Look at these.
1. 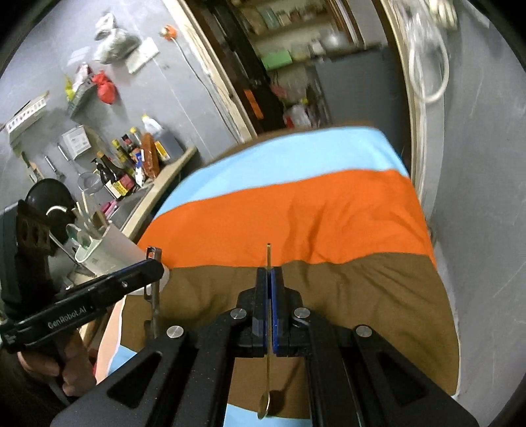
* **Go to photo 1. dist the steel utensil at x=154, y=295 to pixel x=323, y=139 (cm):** 37.0
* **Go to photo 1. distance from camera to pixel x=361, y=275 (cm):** 17.1
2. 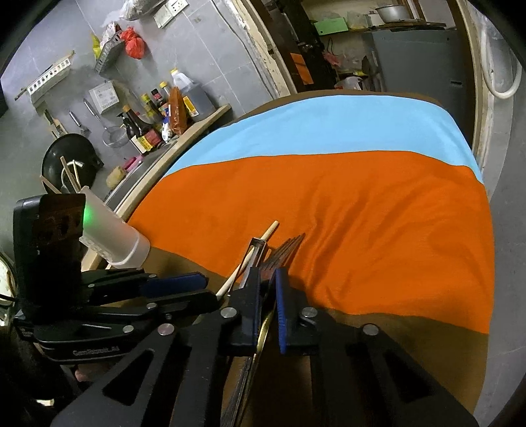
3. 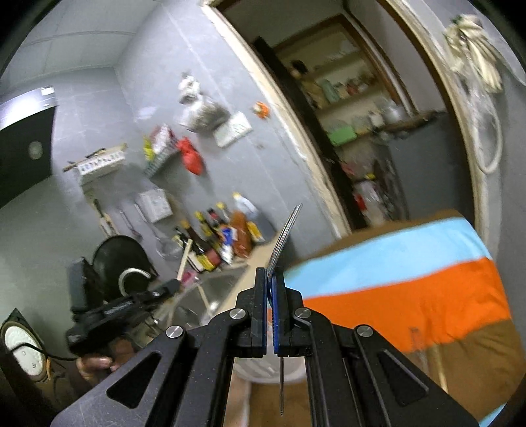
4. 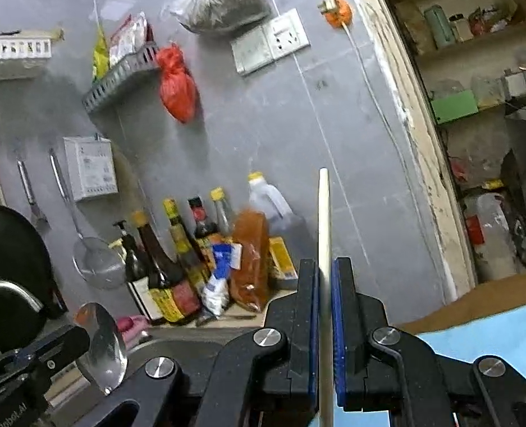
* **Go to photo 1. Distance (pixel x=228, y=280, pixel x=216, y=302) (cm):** 3.2
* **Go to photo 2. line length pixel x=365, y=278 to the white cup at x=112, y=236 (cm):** 27.8
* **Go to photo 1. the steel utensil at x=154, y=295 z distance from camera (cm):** 14.1
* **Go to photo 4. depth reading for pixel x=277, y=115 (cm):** 70.9
